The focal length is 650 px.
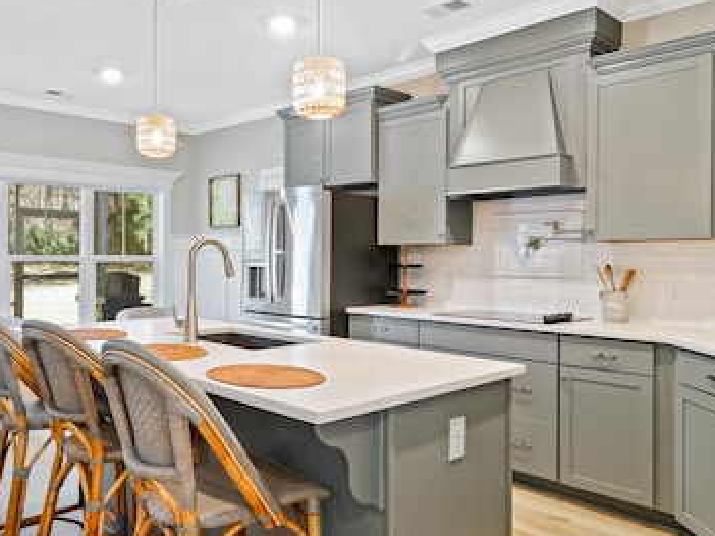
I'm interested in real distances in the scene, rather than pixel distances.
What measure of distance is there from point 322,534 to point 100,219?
5192mm

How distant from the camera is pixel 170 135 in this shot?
10.7ft

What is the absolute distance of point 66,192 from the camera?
5974mm

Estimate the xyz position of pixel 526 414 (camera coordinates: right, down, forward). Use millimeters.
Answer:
(884, 781, 3547)

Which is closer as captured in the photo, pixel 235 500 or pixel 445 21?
pixel 235 500

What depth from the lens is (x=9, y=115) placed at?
5504mm

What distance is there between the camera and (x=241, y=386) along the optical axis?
5.44 ft

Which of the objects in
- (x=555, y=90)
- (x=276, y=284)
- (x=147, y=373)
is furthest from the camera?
(x=276, y=284)

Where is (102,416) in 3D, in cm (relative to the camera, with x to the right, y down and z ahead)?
(-93, 54, 230)

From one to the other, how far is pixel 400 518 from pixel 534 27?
3027mm

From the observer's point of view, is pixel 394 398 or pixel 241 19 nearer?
pixel 394 398

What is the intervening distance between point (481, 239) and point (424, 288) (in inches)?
23.5

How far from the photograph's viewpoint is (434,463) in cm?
180

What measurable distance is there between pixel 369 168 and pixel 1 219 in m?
3.35

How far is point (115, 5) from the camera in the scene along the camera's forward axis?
11.9ft

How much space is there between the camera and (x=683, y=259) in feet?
11.8

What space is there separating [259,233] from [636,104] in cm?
276

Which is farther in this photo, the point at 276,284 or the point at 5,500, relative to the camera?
the point at 276,284

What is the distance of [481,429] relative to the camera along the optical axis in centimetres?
196

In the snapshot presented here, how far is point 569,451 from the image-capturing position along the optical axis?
3.38m

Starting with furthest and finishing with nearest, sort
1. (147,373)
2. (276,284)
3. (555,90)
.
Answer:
1. (276,284)
2. (555,90)
3. (147,373)

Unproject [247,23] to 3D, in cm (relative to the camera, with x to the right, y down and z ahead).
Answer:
(-68, -148, 394)

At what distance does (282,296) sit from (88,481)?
2.94 metres
